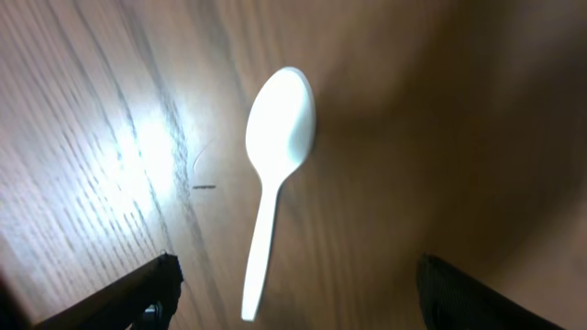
Input: Which is at a greater distance from the camera, pixel (547, 250) or pixel (5, 151)?
Output: Of pixel (547, 250) and pixel (5, 151), the one with the larger depth is pixel (547, 250).
Input: Along the viewing direction, how far away is pixel (69, 104)? I need it in centimeters.
Output: In camera coordinates, pixel (69, 104) has a depth of 16.5 centimetres.
Input: How far off is pixel (354, 295) from whoever took this picture? I need it in centimeters.
Output: The estimated depth of pixel (354, 295) from the camera is 21.1 centimetres.
Input: Find the distance between pixel (284, 192) and the camera. I need it in centimeters.
Output: The distance from the camera to pixel (284, 192) is 18.6 centimetres.
Input: What depth does the camera see pixel (570, 170) at? I need it in centimeters.
Output: Looking through the camera, pixel (570, 170) is about 19.3 centimetres away.
Input: Find the real distance, not the image one, between pixel (5, 151) and pixel (284, 192). I need it in centimeters.
Output: The segment joining pixel (5, 151) and pixel (284, 192) has a length of 16.3 centimetres.
